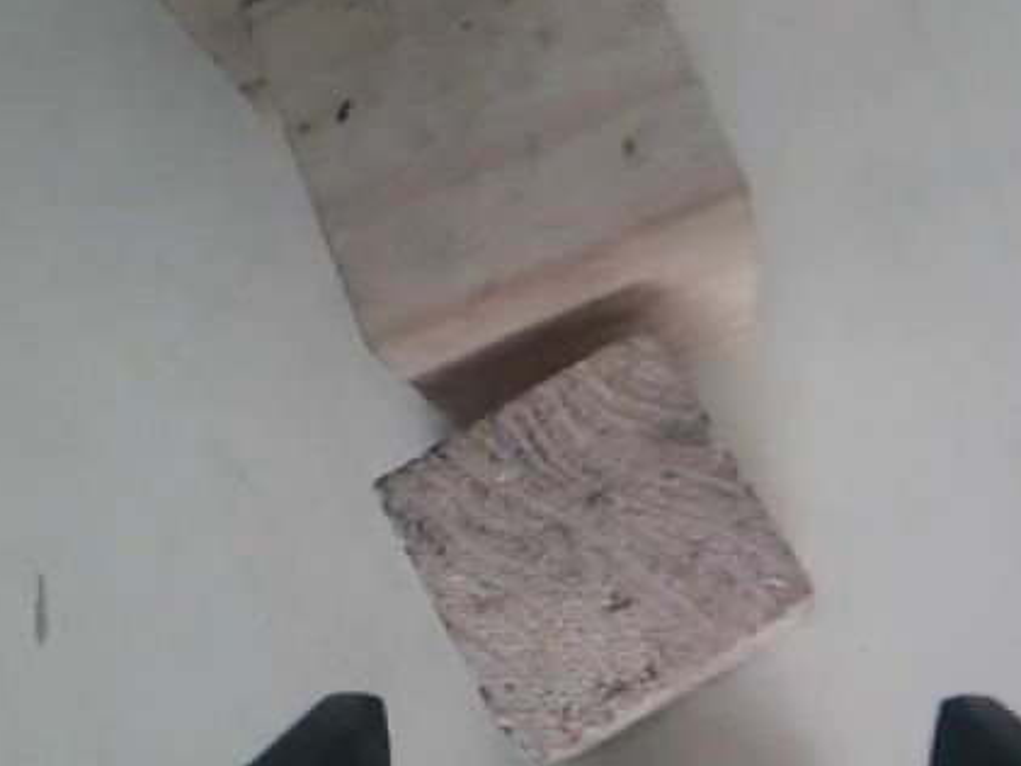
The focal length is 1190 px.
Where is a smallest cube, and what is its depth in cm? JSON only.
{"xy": [602, 563], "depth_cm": 17.4}
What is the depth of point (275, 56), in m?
0.18
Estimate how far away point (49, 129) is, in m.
0.26
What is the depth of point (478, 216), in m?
0.17
